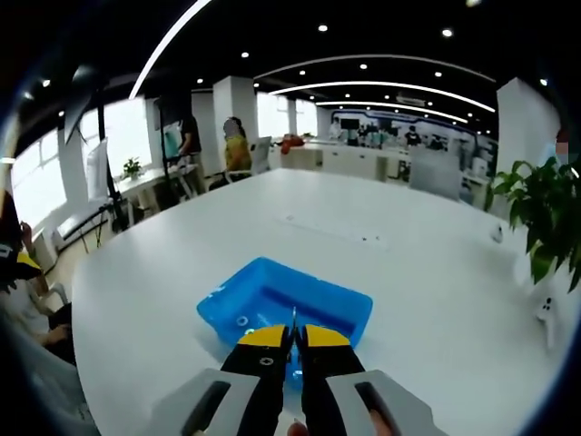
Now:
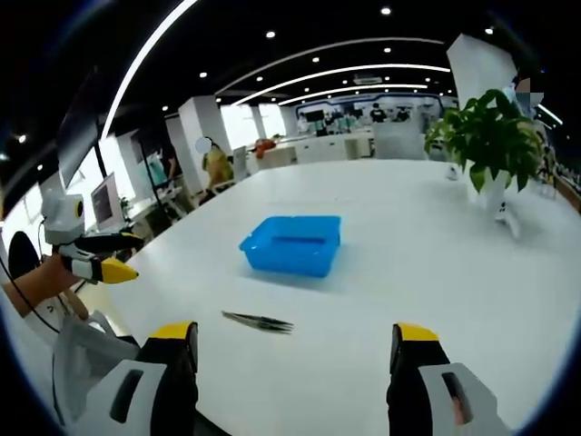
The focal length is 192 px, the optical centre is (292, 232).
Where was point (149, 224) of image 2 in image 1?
[155, 195]
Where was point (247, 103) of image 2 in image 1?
[285, 95]
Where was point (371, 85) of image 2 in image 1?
[413, 107]
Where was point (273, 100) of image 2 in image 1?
[312, 98]
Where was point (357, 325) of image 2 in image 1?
out of view
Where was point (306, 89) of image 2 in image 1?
[347, 95]
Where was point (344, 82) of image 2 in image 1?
[386, 97]
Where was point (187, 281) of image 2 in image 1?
[140, 309]
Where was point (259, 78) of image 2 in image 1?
[302, 72]
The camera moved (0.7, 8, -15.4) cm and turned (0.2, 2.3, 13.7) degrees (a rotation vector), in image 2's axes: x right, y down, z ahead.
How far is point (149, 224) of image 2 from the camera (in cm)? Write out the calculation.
In image 1: (155, 195)
Lens distortion: too large to triangulate
Estimated depth ≈ 226.1 cm
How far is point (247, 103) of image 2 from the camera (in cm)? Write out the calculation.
In image 1: (285, 95)
Lens distortion: too large to triangulate
Estimated depth ≈ 494.7 cm
